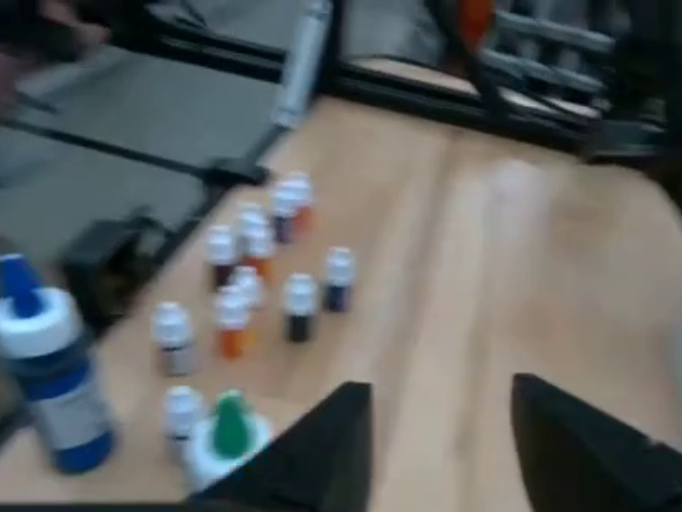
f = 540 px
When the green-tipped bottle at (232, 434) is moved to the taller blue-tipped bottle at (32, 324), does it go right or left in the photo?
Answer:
left
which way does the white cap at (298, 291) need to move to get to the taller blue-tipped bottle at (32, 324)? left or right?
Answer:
left
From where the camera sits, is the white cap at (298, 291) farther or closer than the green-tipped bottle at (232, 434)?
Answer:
farther
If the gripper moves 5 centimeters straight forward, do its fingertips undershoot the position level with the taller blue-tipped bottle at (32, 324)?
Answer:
yes
